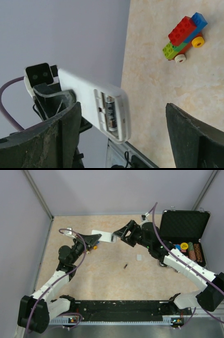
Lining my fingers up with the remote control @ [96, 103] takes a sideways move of 3 cm to the left.
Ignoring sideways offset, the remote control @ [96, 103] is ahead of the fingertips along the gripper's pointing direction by 2 cm.
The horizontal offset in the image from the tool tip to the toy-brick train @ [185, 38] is 14 cm to the right.
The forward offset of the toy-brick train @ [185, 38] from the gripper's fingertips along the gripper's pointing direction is 26 cm.
